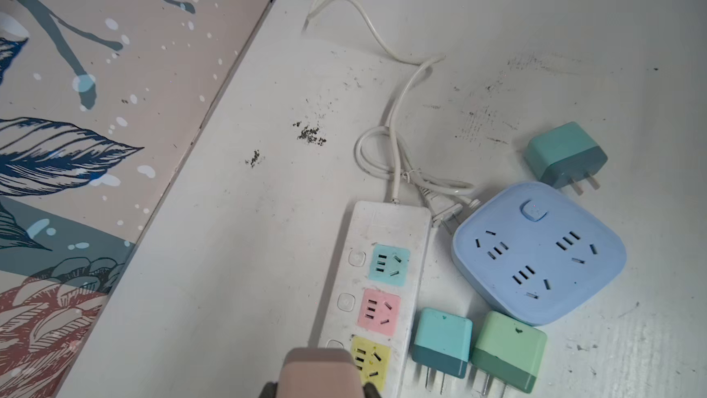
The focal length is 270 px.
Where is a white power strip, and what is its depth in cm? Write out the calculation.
Pixel: (367, 324)
Edges: (331, 295), (414, 310)
Size in pixels = √((414 - 331)² + (310 - 295)²) = 84 px
Actual size ≈ 7.7 cm
Depth = focal length · actual size / size in pixels = 270 · 7.7 / 84 = 24.8 cm
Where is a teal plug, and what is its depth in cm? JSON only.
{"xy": [565, 158], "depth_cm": 24.0}
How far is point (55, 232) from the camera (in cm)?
39.0
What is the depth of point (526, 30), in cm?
32.6
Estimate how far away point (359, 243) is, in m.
0.278
